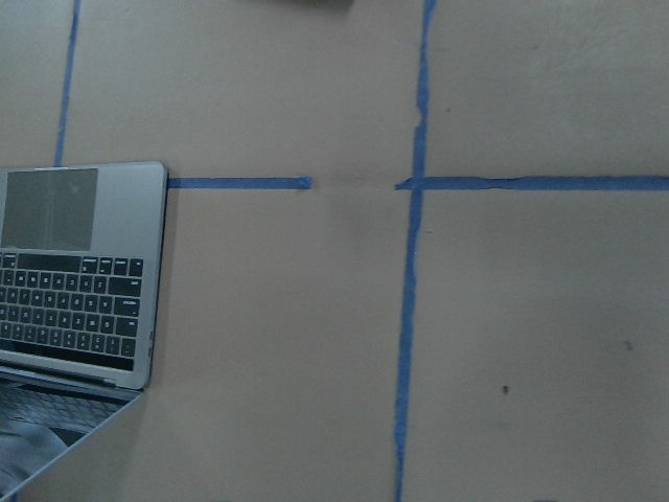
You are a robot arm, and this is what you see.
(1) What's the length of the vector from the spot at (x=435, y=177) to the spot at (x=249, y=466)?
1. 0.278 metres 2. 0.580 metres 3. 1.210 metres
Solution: 1. 0.278 metres
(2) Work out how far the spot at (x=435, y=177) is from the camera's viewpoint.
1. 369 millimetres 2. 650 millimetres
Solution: 1. 369 millimetres
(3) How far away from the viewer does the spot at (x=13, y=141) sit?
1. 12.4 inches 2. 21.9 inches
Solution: 2. 21.9 inches
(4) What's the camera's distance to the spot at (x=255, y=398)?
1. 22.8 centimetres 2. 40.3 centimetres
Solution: 2. 40.3 centimetres
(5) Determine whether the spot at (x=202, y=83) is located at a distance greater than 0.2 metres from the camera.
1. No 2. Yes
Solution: 2. Yes
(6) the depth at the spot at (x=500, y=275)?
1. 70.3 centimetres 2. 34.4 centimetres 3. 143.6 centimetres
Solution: 2. 34.4 centimetres
